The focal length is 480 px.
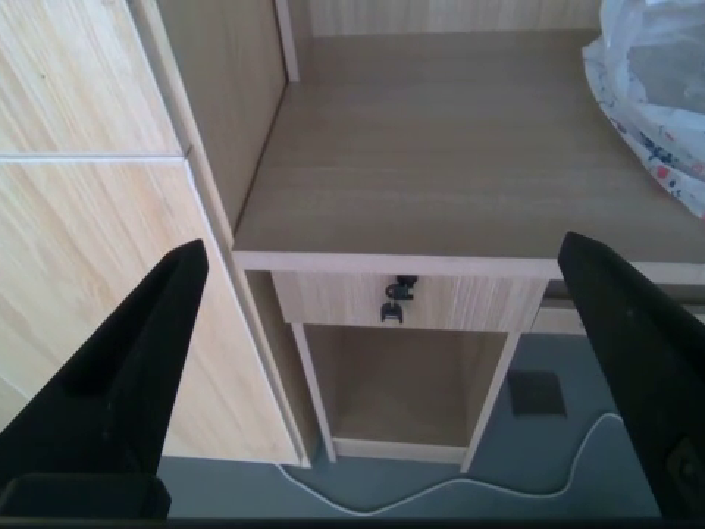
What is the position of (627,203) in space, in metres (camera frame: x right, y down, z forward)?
(0.263, -0.058, 0.467)

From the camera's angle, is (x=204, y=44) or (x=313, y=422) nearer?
(x=204, y=44)

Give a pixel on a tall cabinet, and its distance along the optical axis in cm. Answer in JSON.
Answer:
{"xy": [13, 234], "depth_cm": 44.2}

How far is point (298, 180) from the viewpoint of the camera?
503 millimetres

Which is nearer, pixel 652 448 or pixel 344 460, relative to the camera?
pixel 652 448

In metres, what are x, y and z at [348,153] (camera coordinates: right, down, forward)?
(-0.004, -0.120, 0.527)

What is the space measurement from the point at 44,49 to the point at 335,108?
33.1 centimetres

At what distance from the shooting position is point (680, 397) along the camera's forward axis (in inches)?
3.41

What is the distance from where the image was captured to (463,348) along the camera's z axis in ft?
3.025

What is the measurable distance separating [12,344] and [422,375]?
0.657 metres

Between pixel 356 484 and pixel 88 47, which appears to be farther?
pixel 356 484

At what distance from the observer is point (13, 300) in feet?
1.708

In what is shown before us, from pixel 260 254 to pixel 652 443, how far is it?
14.91 inches

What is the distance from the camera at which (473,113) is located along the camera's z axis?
0.567 meters

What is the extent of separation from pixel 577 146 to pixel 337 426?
599mm

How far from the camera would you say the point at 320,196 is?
486 millimetres

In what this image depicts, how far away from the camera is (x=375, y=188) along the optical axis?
0.490 meters

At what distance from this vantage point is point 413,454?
2.875 feet
